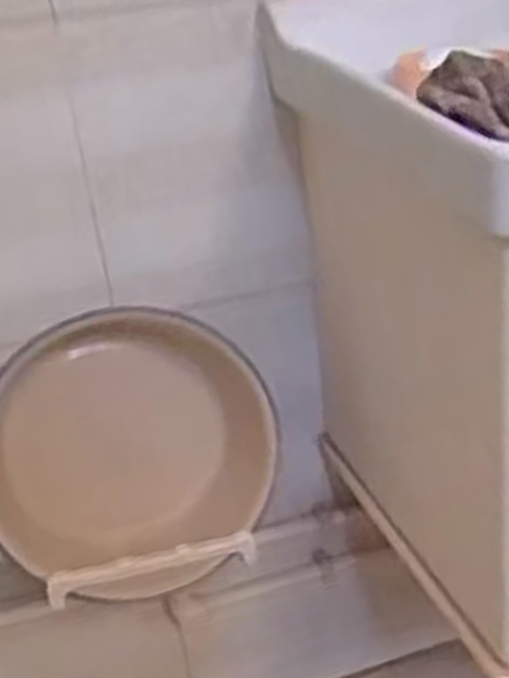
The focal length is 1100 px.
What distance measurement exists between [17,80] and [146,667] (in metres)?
0.691

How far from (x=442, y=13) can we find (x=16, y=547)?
67.1 cm

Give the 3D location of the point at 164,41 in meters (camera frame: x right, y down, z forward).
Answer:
(-0.080, -0.272, 1.062)

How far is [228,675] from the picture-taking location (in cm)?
135.8

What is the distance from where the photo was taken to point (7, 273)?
1112 mm

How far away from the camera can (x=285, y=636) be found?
1356 mm

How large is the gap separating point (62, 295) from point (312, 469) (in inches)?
14.93

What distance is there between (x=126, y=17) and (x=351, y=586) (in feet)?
2.336

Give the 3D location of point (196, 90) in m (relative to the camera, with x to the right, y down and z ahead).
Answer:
(-0.053, -0.234, 1.087)

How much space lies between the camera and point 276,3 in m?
1.081

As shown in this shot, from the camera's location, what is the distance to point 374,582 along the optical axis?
1.350 meters

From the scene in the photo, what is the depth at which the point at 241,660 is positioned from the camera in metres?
1.354

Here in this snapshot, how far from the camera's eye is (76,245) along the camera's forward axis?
111.9 centimetres

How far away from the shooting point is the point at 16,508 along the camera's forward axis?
1.117 m

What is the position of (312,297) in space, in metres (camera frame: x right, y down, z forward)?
(0.065, -0.045, 1.211)

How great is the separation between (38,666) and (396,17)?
815 millimetres

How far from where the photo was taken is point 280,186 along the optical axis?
1.152 m
